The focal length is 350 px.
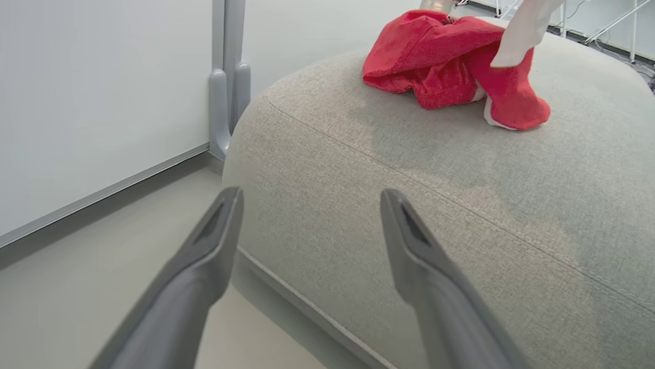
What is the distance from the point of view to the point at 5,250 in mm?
506

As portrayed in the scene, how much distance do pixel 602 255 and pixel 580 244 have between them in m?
0.018

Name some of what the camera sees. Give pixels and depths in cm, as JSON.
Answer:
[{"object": "grey seat", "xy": [484, 206], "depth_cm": 31.5}]

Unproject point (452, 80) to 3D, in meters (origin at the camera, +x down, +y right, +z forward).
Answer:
(-0.113, 0.134, 0.375)

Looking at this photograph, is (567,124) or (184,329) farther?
(567,124)

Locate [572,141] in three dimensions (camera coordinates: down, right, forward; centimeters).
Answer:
(-4.8, 27.1, 39.0)

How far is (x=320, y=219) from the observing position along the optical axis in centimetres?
37.2

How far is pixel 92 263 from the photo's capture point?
530 millimetres

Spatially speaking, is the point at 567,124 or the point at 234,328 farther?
the point at 234,328

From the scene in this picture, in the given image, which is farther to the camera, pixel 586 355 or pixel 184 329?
pixel 586 355

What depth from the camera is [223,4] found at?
0.598 m

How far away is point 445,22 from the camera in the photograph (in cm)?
35.8

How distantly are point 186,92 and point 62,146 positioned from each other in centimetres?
22.9

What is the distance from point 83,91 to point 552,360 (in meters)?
0.628

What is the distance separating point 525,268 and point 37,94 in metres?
0.584

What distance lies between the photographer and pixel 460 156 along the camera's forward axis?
13.57 inches

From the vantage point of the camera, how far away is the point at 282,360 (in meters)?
0.494

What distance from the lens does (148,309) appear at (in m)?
0.065
